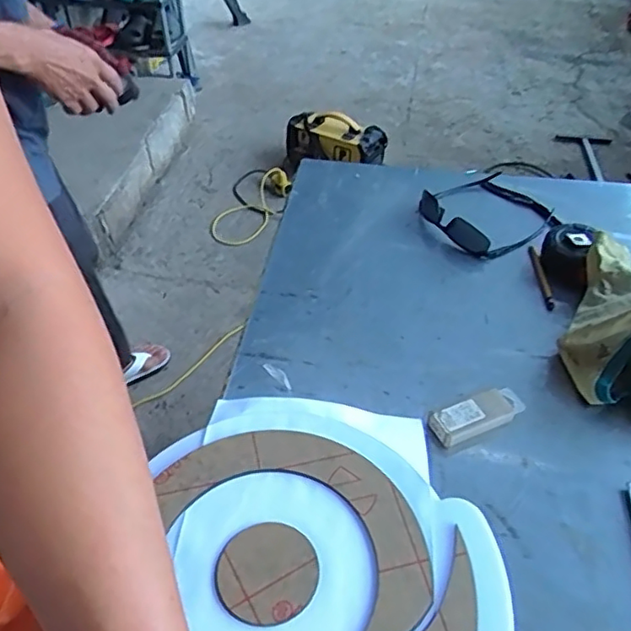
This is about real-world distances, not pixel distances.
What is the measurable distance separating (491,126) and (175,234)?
1.505 metres

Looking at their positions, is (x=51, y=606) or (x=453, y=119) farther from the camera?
(x=453, y=119)

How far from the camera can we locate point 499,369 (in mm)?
659

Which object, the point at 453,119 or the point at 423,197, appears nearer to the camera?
the point at 423,197

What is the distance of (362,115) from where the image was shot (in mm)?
2684

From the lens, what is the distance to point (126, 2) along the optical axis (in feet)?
7.890

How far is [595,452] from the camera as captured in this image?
588 mm

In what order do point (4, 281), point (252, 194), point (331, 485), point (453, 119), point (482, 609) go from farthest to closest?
point (453, 119)
point (252, 194)
point (331, 485)
point (482, 609)
point (4, 281)

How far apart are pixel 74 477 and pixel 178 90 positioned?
2.414 m

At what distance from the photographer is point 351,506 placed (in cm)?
47.2

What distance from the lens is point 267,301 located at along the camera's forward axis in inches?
29.03

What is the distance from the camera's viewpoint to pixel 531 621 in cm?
47.5

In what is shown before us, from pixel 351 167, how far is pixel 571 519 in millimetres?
595

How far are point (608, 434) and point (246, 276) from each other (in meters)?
1.402

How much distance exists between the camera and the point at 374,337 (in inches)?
26.91

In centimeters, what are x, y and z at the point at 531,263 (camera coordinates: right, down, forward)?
(28.1, -6.8, 78.7)

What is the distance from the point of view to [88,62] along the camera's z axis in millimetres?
819

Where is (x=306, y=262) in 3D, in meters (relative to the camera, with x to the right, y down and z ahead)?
(-0.012, -0.069, 0.795)

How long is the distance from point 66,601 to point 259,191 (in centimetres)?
203.0

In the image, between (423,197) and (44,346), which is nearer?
(44,346)

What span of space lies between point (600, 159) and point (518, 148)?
336mm

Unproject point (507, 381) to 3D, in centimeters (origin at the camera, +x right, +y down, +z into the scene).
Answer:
(20.4, 7.0, 64.2)

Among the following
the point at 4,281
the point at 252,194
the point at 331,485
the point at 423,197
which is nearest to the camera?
the point at 4,281
